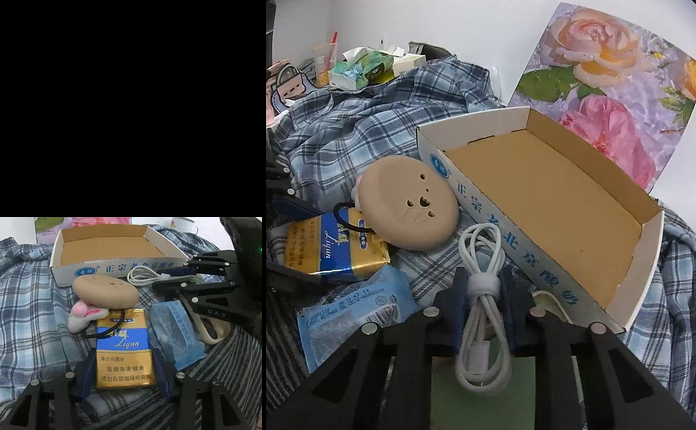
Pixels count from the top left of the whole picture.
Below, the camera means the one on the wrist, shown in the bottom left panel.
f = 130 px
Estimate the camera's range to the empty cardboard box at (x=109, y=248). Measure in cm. I'd estimate 24.1cm.
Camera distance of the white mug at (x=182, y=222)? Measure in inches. Depth: 13.8in.
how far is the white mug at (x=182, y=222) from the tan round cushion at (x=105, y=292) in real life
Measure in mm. roughly 507mm
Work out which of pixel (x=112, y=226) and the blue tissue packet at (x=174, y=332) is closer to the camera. That would be the blue tissue packet at (x=174, y=332).
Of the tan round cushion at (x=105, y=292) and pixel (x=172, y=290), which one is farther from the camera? The farther one is pixel (x=172, y=290).
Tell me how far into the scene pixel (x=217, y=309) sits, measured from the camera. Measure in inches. It's roughly 4.0in from the lens.
